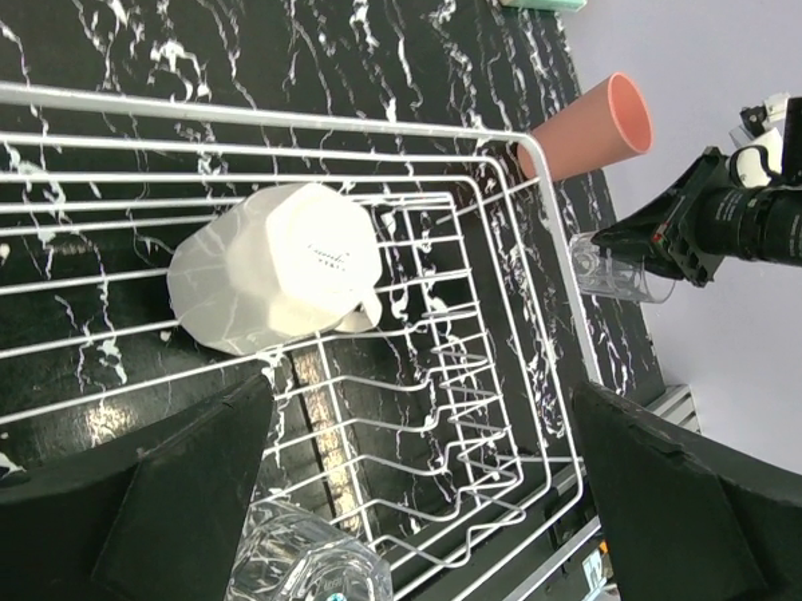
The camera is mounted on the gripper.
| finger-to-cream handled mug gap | 11 cm |
